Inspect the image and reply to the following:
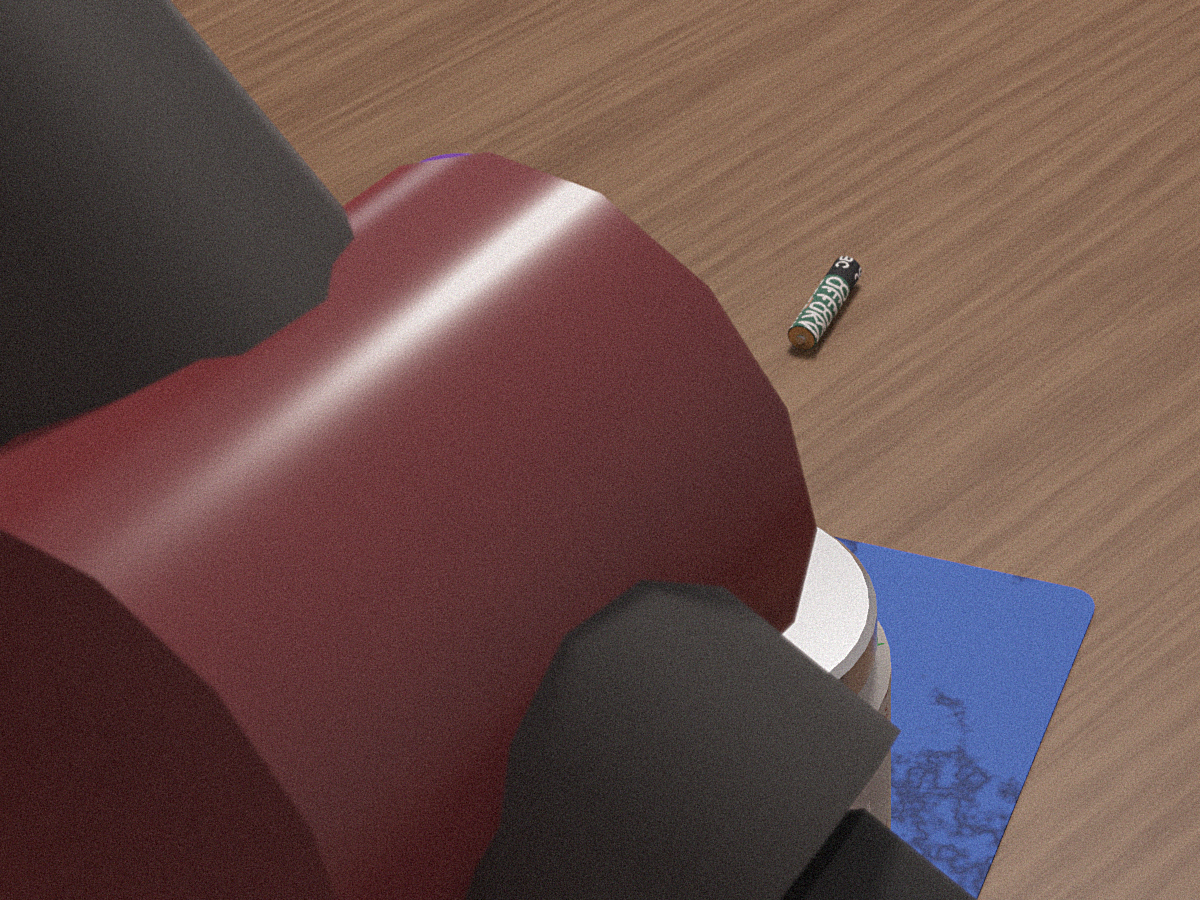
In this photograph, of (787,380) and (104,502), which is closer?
(104,502)

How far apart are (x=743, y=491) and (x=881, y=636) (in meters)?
0.34

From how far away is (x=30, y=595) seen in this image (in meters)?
0.37

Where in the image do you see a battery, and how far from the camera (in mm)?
(824, 303), 1039 mm

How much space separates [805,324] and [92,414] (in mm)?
655

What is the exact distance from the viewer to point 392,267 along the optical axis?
15.93 inches

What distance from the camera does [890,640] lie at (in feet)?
3.01

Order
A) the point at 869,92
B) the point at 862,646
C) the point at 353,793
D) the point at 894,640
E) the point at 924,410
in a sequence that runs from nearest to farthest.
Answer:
the point at 353,793, the point at 862,646, the point at 894,640, the point at 924,410, the point at 869,92

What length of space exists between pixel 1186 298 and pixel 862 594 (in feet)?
1.19

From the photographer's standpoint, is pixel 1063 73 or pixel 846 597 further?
pixel 1063 73

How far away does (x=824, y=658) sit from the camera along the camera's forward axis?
2.317 feet

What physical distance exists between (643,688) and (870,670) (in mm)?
339

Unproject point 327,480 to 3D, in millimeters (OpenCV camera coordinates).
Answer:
(-34, 4, 375)

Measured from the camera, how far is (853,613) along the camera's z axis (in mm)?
718

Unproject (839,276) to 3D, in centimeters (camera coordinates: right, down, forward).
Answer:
(8.3, -6.0, 105.0)

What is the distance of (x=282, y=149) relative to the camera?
16.45 inches

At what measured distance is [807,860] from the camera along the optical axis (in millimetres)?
382

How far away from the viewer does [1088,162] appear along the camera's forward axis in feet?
3.66
